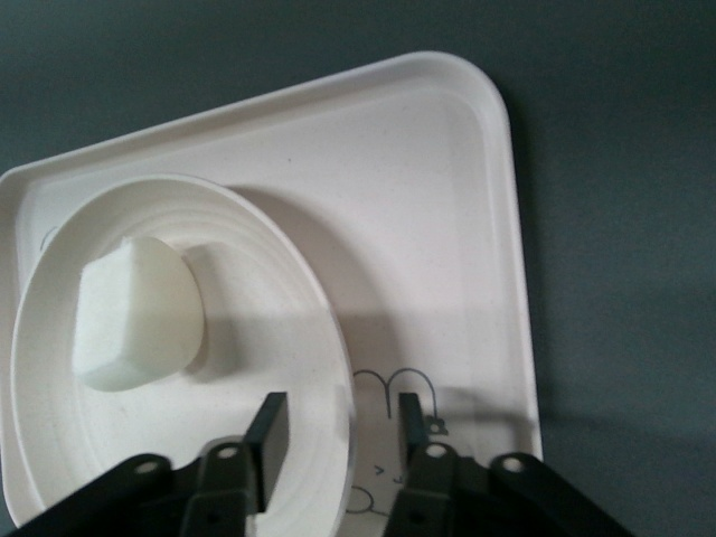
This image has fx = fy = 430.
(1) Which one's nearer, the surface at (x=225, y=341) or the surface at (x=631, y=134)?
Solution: The surface at (x=631, y=134) is closest.
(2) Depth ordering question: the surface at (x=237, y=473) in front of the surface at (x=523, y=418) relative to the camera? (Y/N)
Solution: Y
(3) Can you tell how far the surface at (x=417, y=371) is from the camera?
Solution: Close to 171 millimeters.
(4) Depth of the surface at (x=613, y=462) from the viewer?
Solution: I'd estimate 151 millimeters.
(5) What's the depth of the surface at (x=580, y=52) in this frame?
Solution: Roughly 155 millimeters.
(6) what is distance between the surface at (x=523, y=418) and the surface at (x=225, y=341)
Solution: Best guess: 135 millimeters.
